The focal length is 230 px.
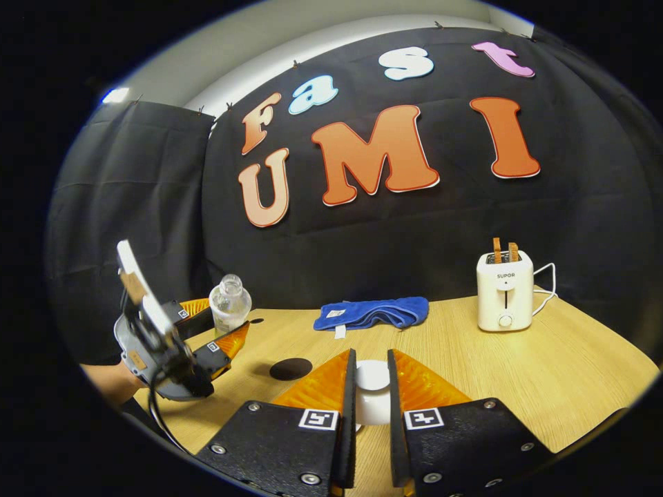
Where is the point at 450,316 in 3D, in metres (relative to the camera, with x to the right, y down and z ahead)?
(0.276, 0.184, 0.441)

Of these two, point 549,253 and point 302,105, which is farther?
point 302,105

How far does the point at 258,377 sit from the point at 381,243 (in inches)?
18.97

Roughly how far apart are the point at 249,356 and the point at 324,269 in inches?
14.73

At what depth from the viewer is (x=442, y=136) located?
0.44 metres

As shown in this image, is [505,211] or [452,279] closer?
[505,211]

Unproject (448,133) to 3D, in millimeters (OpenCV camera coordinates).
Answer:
(284, -344, 433)

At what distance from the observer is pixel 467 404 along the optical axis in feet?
0.17

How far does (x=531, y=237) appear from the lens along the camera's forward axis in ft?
1.22

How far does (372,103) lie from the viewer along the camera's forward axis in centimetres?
53.6

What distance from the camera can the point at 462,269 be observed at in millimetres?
491

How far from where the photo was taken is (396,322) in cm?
47.0

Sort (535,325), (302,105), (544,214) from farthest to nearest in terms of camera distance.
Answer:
(302,105) → (544,214) → (535,325)

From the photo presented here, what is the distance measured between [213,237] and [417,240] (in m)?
0.89

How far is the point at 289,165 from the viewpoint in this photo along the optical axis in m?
0.71

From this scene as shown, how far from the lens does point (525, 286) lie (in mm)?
253

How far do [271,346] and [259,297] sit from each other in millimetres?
380

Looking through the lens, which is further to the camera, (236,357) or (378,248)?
(378,248)

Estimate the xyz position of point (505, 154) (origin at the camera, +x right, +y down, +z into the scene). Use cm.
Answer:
(40.6, -27.2, 36.1)

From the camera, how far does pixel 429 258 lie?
1.735 feet

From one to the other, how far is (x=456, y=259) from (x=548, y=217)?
286 mm

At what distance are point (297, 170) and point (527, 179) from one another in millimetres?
686

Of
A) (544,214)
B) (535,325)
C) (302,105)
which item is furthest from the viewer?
(302,105)
